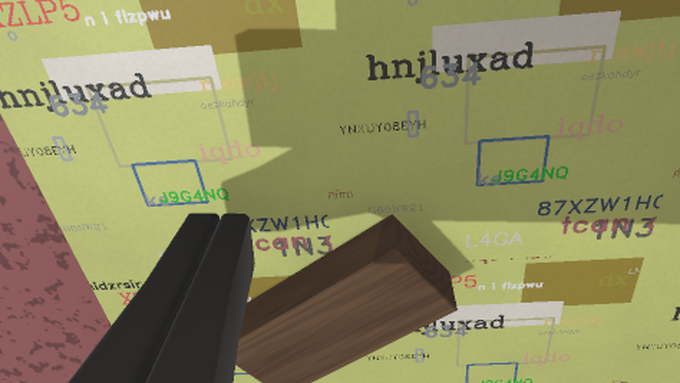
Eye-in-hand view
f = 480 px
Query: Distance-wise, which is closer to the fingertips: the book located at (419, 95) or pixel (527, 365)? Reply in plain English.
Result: It's the book located at (419, 95).
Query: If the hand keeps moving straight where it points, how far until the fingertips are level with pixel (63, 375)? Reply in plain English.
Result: 31 mm forward.
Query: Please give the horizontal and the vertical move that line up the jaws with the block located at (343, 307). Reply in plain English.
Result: Move 23 mm to the right and 15 mm down to align with the block located at (343, 307).
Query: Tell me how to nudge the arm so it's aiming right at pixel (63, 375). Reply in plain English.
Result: 72 mm to the left and 83 mm down to line up with pixel (63, 375).
